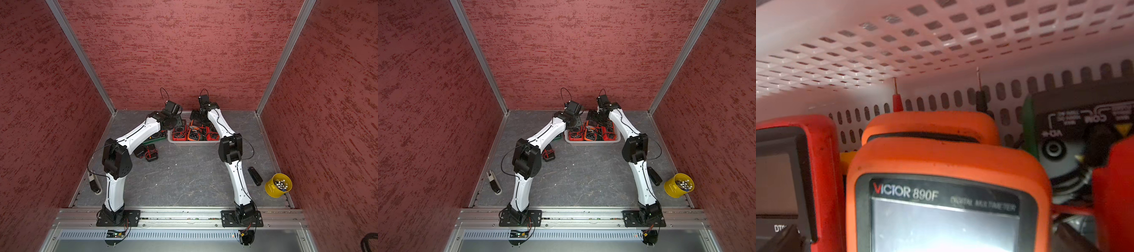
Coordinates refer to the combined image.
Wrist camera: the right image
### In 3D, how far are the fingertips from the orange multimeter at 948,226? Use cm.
1.2

